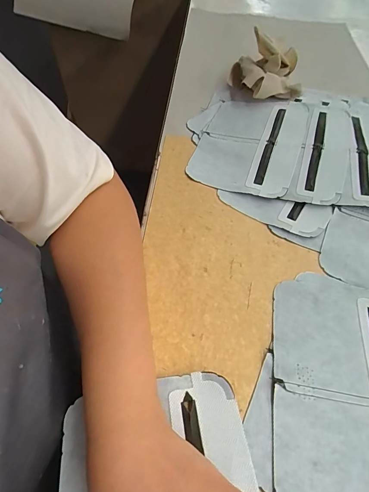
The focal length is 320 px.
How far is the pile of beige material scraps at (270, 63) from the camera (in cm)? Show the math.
Edges: (238, 60), (300, 95)
Real size: about 11.6 cm
Size in the image = sqrt((300 - 238)^2 + (95 - 60)^2) = 71 px
Depth = focal length * real size / size in the image = 320 * 11.6 / 71 = 52.3 cm
